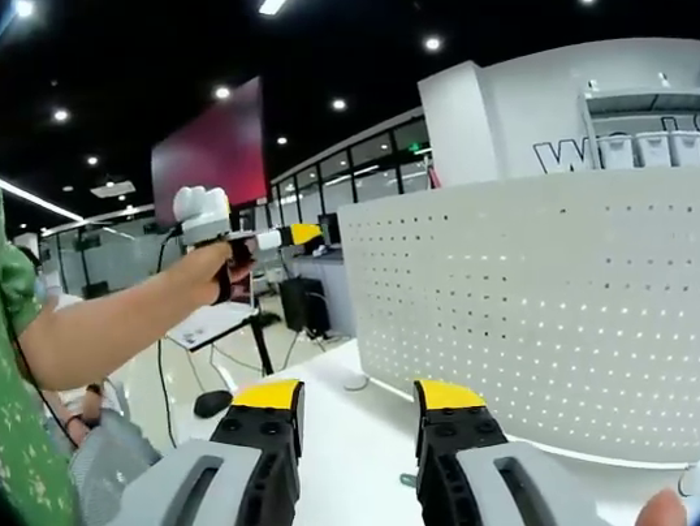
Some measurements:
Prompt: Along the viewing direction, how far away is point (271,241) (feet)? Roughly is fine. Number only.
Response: 1

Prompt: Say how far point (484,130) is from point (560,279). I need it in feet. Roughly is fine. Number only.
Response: 8

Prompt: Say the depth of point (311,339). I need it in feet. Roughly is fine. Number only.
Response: 9

